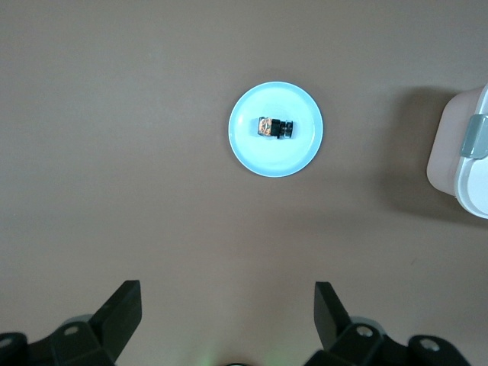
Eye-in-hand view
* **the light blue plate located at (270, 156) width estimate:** 7.3 in.
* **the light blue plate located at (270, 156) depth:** 23.8 in.
